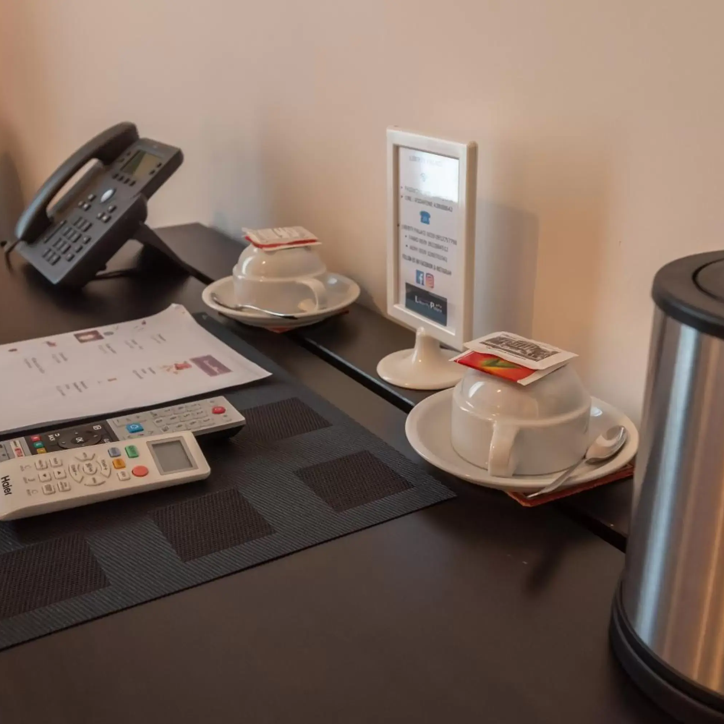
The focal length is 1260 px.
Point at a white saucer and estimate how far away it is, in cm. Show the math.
Position in the image: (449, 461)
Opposite edges: (406, 435), (634, 453)
Size in the image = √((634 − 406)² + (453 − 435)²) = 229 px
True size ≈ 15.8 cm
Distance = focal length × true size ÷ size in the image = 1260 × 15.8 ÷ 229 = 86.9 cm
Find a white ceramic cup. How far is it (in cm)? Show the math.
Position in the image: (521, 422)
Opposite edges: (451, 424), (589, 422)
Size in the image = √((589 − 451)² + (424 − 422)²) = 138 px
True size ≈ 8.9 cm
Distance = focal length × true size ÷ size in the image = 1260 × 8.9 ÷ 138 = 81.3 cm
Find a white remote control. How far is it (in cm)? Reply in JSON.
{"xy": [92, 475], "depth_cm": 81.8}
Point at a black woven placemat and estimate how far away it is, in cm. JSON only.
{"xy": [178, 523], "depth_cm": 79.5}
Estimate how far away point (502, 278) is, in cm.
101.4
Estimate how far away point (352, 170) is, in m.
1.194
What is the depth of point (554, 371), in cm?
81.4
